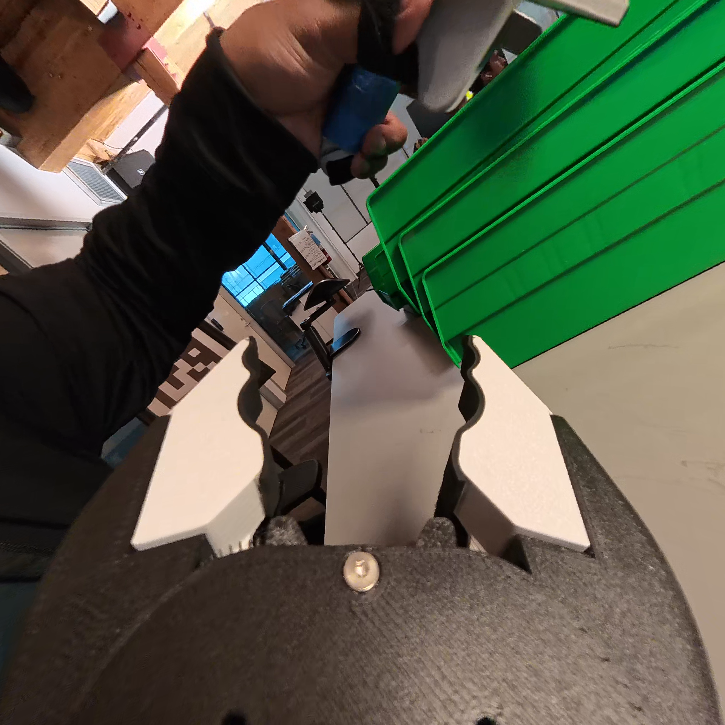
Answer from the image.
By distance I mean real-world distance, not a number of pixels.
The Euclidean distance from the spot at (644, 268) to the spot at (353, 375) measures 30.2 centimeters.
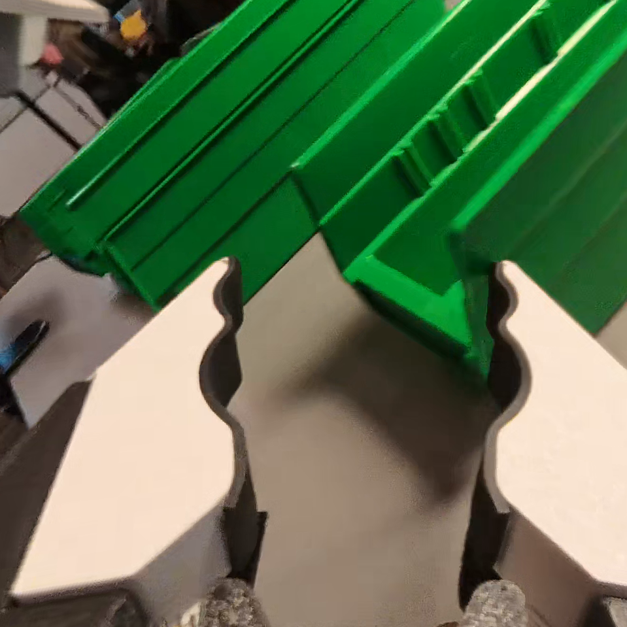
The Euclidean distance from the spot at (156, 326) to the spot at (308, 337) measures 21.2 centimeters.
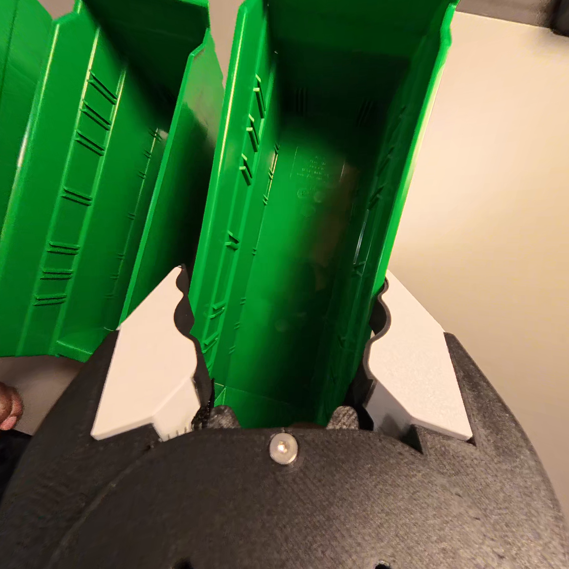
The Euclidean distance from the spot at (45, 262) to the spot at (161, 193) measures 12.3 centimeters.
